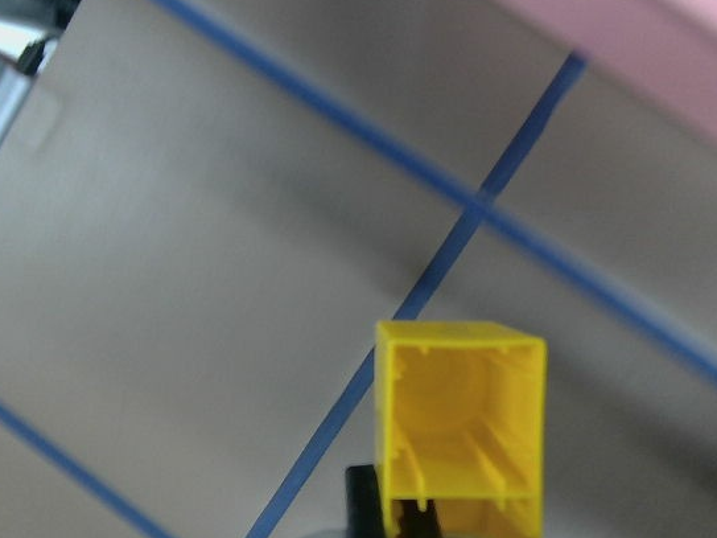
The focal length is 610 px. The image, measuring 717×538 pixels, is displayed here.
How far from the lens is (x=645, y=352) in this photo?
0.309 meters

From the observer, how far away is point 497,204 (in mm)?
315

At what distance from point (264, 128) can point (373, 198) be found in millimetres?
69

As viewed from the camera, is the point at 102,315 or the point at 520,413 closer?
the point at 520,413

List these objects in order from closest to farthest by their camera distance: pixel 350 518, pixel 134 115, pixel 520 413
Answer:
pixel 350 518, pixel 520 413, pixel 134 115

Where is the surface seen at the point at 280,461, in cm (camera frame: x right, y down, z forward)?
(-4.2, 10.5, 33.1)

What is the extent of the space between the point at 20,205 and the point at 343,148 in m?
0.187

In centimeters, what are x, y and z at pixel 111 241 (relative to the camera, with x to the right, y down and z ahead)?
(-13.8, -1.5, 33.9)

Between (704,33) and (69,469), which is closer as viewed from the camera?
(704,33)

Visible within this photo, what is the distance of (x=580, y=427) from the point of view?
314 millimetres

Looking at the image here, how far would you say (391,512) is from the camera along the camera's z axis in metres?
0.131

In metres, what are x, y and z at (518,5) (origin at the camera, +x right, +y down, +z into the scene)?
(0.079, -0.130, 0.308)

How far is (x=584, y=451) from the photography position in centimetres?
31.4

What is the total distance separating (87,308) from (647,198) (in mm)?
302

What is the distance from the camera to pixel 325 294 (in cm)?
32.6

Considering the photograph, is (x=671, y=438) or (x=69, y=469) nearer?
(x=671, y=438)

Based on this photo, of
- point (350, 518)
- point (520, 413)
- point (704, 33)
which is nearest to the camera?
point (350, 518)

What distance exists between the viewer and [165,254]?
335 millimetres

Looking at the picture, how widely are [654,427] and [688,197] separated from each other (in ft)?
0.378

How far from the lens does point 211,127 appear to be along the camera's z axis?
33.1cm

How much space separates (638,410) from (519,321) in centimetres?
7.3

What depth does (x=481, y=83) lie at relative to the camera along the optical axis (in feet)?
1.026

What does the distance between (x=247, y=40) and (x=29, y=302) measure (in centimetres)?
19.1
